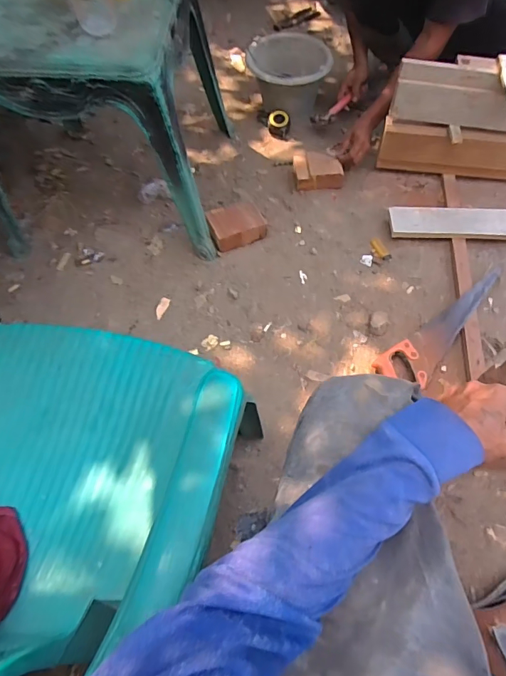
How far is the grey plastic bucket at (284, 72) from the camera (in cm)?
131.9
